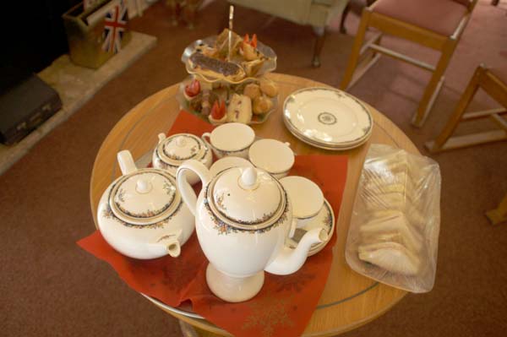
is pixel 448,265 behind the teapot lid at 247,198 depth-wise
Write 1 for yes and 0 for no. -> 1
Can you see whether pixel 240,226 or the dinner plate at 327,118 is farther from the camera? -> The dinner plate at 327,118.
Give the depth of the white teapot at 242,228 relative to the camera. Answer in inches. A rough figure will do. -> Roughly 34 in.
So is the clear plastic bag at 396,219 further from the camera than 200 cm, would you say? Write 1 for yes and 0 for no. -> 0
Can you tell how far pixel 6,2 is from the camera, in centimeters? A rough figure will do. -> Roughly 187 cm.
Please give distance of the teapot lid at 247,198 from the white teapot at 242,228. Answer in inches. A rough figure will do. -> Roughly 2 in.
